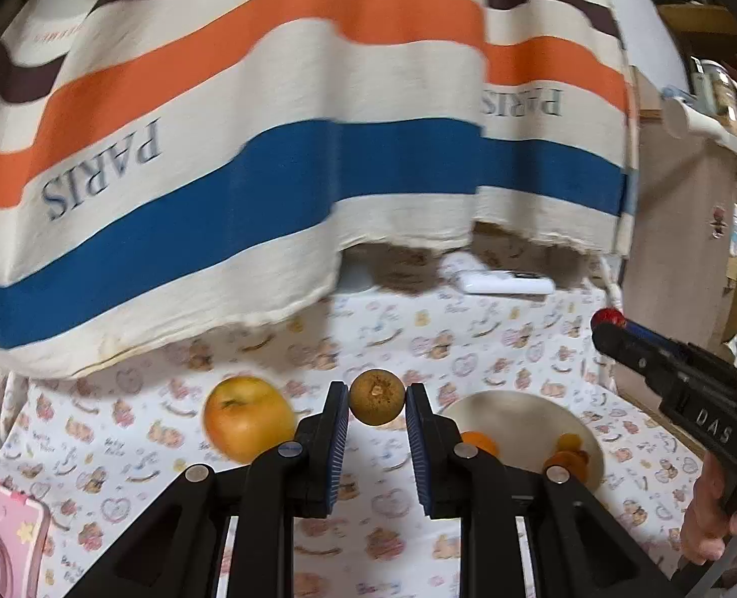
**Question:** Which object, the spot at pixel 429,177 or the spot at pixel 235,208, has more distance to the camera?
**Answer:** The spot at pixel 429,177.

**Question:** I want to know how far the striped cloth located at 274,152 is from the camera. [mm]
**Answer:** 159 mm.

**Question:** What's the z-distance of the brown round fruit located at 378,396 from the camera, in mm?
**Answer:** 114 mm.

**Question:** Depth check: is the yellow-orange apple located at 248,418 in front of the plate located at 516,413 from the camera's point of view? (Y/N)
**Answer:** Y.

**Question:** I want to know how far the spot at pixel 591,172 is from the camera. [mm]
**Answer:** 259 mm.

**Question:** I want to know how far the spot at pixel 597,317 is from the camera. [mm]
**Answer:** 149 mm.

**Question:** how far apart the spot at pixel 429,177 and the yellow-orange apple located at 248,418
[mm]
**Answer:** 247 mm.

